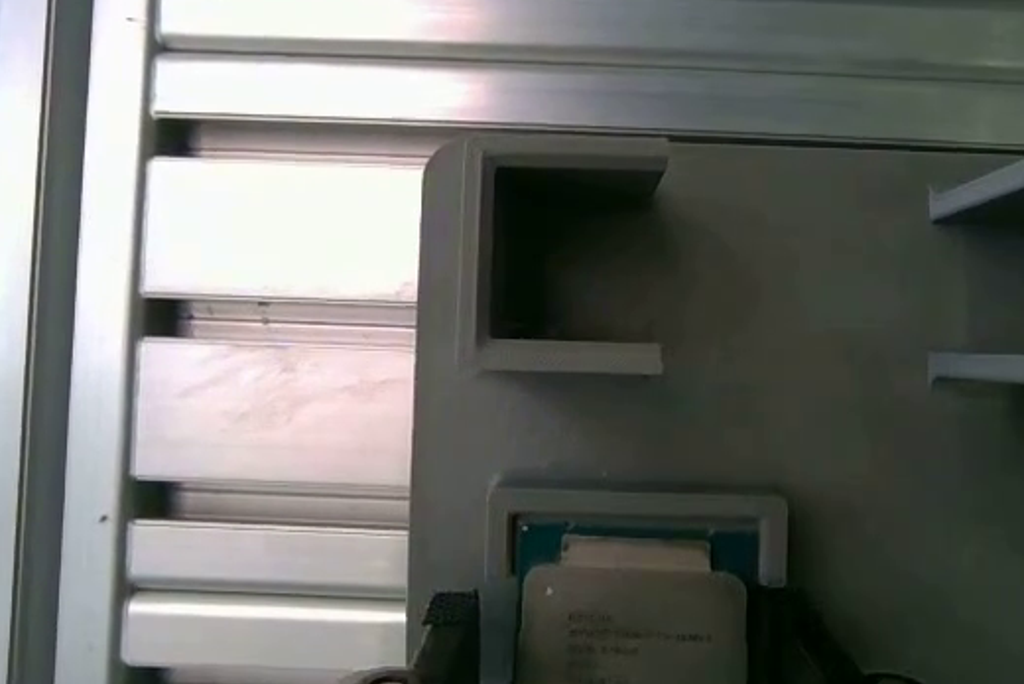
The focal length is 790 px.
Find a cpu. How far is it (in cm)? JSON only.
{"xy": [633, 645], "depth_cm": 14.5}
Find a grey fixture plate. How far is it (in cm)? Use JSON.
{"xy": [835, 324], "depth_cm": 16.3}
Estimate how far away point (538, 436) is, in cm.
16.2
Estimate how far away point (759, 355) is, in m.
0.163
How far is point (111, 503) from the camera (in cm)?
16.8
